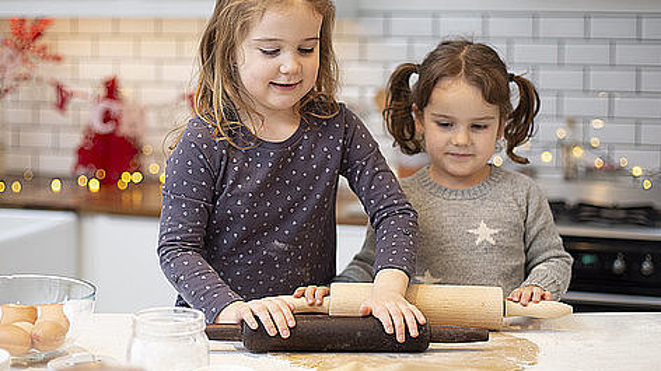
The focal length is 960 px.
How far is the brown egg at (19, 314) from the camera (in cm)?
129.2
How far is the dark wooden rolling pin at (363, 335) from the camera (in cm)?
135.7
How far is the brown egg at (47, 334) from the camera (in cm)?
128.9
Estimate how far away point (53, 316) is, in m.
1.308
